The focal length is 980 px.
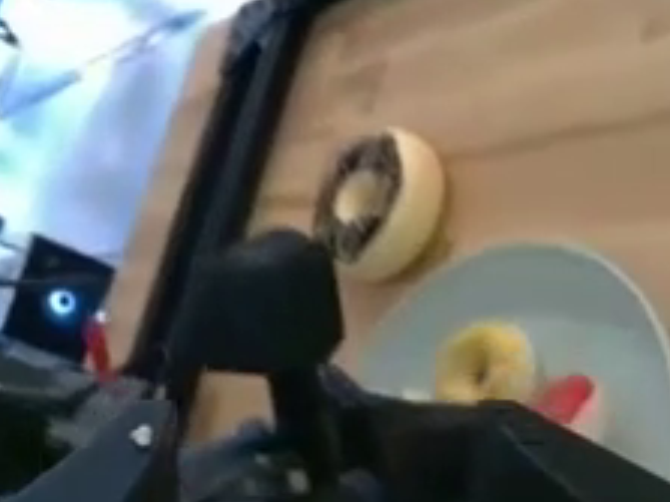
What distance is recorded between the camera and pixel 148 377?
2.077ft

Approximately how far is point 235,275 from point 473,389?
139 mm

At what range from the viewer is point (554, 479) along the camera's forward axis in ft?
0.285

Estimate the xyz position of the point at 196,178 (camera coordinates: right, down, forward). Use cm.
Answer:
(-9.9, -5.1, 69.3)

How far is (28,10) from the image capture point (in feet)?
13.916

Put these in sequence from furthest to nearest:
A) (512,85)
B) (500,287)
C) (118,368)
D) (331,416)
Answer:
1. (118,368)
2. (512,85)
3. (500,287)
4. (331,416)

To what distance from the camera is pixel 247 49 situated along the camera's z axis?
0.708 metres

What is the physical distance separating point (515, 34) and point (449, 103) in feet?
0.163

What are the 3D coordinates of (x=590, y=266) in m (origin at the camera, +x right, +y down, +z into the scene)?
(0.099, 0.006, 0.392)

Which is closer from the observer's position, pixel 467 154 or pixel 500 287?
pixel 500 287

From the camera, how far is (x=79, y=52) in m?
3.825

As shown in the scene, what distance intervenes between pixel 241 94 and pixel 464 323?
0.322 meters

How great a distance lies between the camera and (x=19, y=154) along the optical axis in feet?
12.694

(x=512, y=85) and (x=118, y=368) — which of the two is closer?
(x=512, y=85)

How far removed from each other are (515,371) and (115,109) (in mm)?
3069

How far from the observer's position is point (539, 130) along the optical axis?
0.474 meters

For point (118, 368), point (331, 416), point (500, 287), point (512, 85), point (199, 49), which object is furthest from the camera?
point (199, 49)

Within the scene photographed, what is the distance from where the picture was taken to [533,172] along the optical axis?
464 millimetres

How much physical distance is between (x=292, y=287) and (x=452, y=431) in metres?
0.091

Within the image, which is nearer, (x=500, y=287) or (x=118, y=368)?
(x=500, y=287)

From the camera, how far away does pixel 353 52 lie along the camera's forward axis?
63.3 centimetres

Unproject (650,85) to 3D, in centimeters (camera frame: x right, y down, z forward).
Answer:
(13.3, -7.0, 43.0)

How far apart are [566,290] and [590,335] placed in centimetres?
2.2
